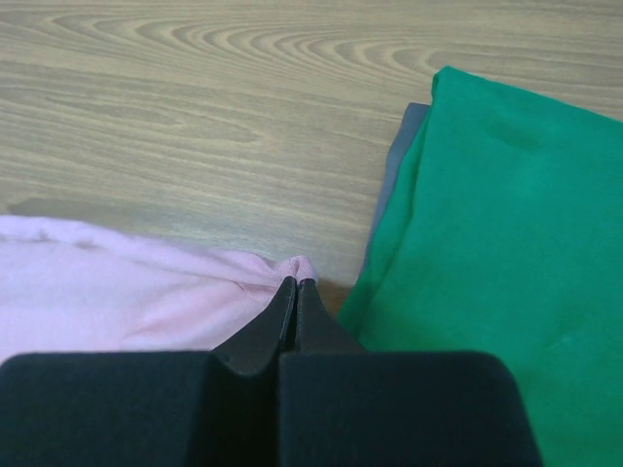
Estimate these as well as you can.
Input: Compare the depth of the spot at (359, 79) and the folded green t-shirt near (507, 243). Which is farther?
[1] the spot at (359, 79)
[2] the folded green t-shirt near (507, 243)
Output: 1
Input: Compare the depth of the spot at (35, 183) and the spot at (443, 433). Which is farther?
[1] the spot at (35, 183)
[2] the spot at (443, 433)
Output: 1
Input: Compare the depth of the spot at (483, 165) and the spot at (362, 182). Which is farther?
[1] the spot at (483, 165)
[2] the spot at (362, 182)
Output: 2
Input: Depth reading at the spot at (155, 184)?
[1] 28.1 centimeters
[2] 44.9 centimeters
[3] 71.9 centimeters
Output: 1
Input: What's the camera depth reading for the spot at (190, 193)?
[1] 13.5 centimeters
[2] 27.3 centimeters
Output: 2
